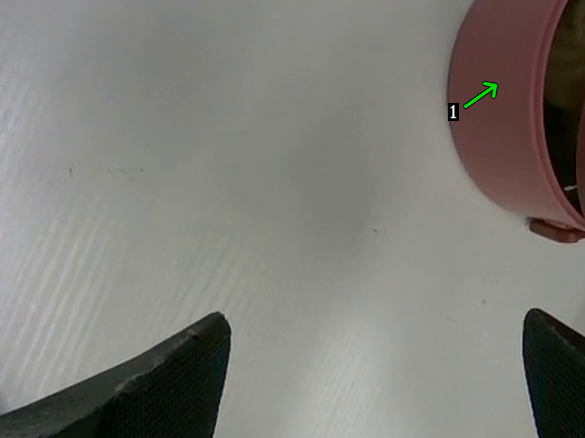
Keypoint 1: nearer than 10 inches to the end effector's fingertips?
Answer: yep
